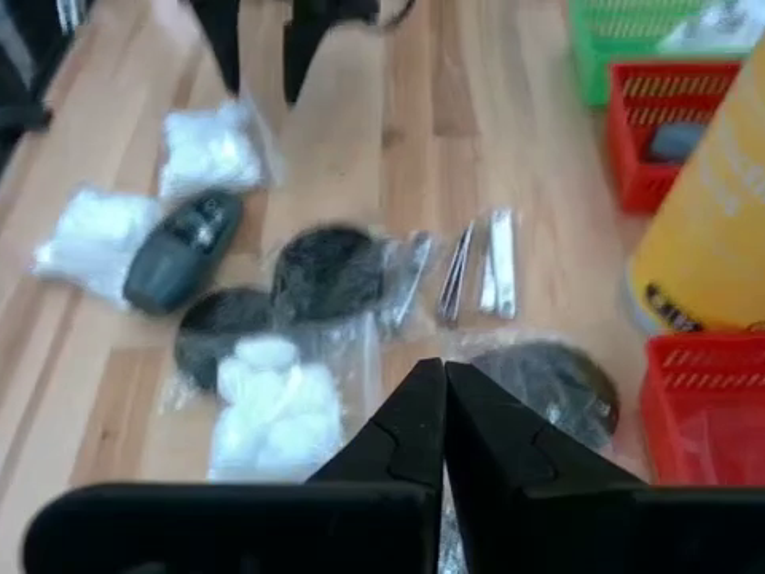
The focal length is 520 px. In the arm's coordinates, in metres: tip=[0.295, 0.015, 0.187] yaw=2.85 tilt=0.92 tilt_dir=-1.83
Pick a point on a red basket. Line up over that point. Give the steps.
Red basket: at (665, 93)
Where the gripper would land: (430, 522)
Gap right in the image: about 0.191 m
Gap up in the image: about 0.300 m
Image right, in the arm's axes = (cos(yaw), sin(yaw)) = (cos(2.85), sin(2.85)) = (-0.958, 0.287)
Image up, in the arm's axes = (-sin(yaw), cos(yaw)) = (-0.287, -0.958)
Move = gap right * image right + gap up * image up = 0.191 * (-0.958, 0.287) + 0.300 * (-0.287, -0.958) = (-0.269, -0.233) m
Goal = tip + move = (0.295, 0.015) + (-0.269, -0.233) = (0.026, -0.218) m
Length of the move = sqrt((-0.269)^2 + (-0.233)^2) = 0.356 m
Already lined up (within 0.02 m)? 0.356 >= 0.02, so no
